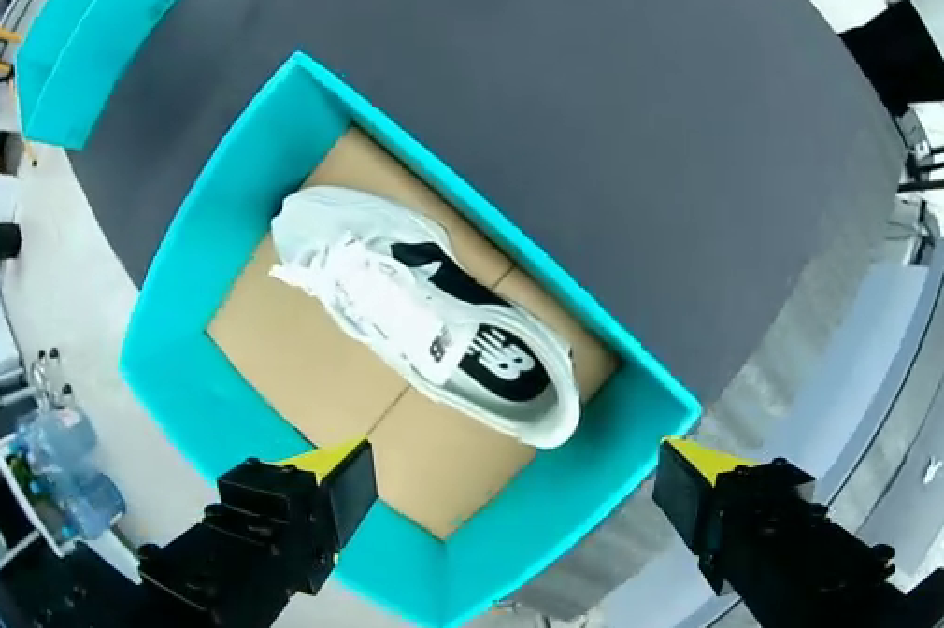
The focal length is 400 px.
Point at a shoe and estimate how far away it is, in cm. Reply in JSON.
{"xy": [378, 262], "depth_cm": 25.8}
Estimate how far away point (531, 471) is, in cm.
36.7
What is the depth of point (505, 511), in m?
0.34
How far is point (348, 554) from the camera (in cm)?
26.7
